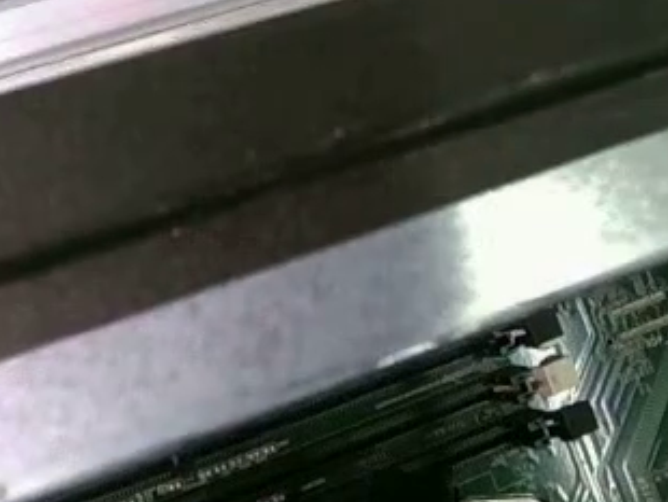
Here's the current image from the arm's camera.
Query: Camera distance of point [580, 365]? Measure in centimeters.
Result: 20.1 cm
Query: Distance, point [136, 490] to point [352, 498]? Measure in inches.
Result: 1.8 in
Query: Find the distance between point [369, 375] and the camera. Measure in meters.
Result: 0.043 m
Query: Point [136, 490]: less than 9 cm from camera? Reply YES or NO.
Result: NO
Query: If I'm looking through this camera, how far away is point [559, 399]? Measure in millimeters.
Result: 189 mm
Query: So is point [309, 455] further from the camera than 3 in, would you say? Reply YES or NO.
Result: YES
